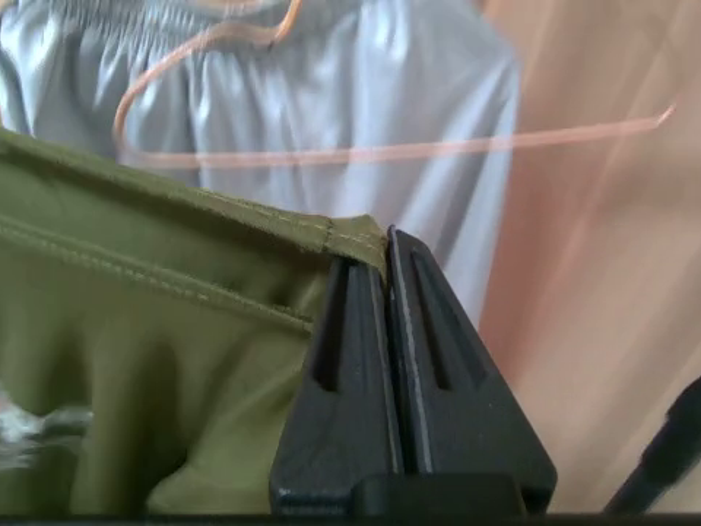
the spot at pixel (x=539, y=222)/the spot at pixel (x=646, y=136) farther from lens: spot at pixel (x=539, y=222)
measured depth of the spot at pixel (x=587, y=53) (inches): 19.2
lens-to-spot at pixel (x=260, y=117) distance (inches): 15.6
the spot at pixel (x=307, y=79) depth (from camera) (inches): 15.3
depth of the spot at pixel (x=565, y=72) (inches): 20.0
